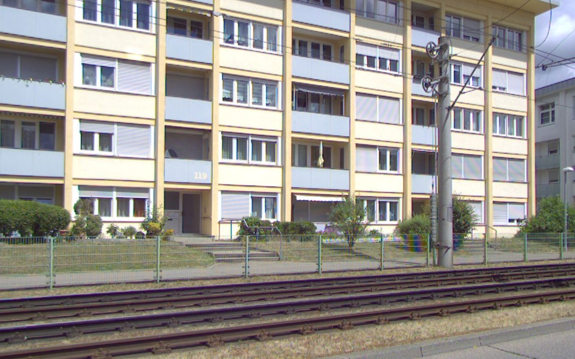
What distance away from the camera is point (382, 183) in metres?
27.7

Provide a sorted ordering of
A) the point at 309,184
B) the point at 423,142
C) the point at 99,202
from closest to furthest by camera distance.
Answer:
the point at 99,202 < the point at 309,184 < the point at 423,142

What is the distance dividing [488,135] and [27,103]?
25.2 metres

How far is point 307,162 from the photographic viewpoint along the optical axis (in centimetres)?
2666

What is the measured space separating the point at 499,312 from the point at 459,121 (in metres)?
24.3

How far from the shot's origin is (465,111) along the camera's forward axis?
103 feet

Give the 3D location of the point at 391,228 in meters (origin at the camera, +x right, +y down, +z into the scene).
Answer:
(5.56, 2.58, 27.79)

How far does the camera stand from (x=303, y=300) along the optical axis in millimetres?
9345

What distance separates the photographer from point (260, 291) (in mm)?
10585

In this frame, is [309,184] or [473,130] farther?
[473,130]

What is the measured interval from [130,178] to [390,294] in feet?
46.1

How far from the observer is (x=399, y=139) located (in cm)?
2859

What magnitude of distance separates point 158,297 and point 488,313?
5.75m

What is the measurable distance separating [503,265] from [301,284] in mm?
8597

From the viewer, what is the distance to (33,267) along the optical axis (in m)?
13.2

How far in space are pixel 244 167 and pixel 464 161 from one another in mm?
14421

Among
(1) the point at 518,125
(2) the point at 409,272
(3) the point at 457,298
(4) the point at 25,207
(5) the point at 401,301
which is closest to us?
(3) the point at 457,298

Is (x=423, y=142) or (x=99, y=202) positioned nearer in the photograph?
(x=99, y=202)

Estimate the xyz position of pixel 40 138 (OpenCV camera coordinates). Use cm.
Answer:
(-1024, -164, 2055)

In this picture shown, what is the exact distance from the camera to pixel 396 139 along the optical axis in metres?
28.4

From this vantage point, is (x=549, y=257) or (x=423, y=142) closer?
(x=549, y=257)

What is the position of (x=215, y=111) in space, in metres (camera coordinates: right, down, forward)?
(-3.28, -2.97, 23.09)

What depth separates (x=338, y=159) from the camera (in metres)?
27.6
